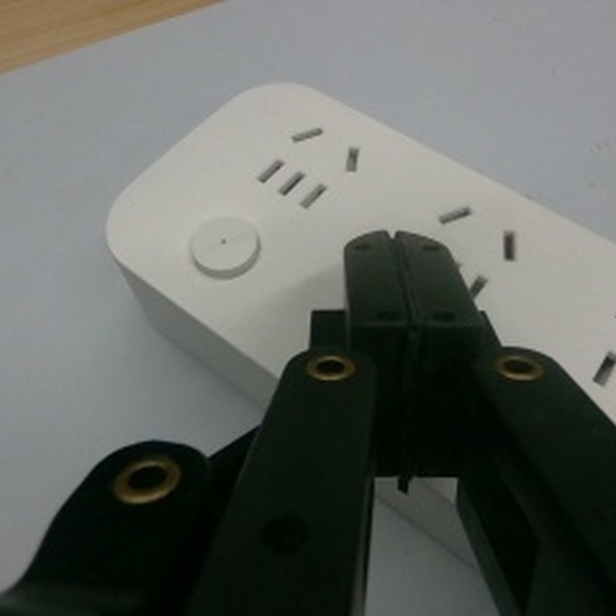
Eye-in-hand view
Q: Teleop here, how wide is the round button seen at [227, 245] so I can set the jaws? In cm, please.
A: 1.4 cm
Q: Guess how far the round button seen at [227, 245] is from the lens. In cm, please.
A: 11.9 cm
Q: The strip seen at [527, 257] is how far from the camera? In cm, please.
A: 12.3 cm
